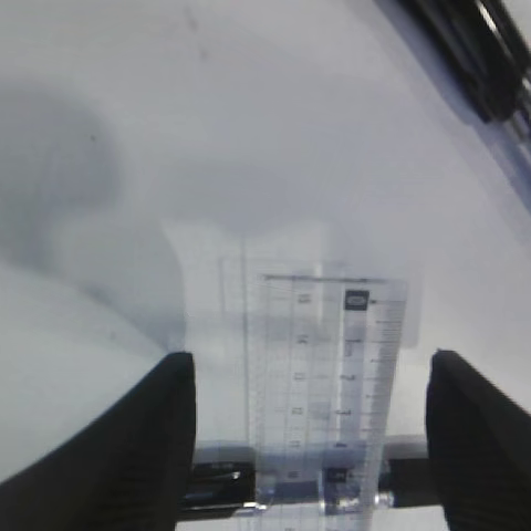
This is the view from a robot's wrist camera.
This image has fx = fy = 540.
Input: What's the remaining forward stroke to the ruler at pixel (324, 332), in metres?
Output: 0.017
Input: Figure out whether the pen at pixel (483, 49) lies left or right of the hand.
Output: right
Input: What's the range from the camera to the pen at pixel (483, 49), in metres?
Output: 0.105
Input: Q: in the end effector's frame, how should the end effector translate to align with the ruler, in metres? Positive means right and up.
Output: +0.003, +0.005
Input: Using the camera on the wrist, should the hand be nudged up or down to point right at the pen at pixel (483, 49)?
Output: up
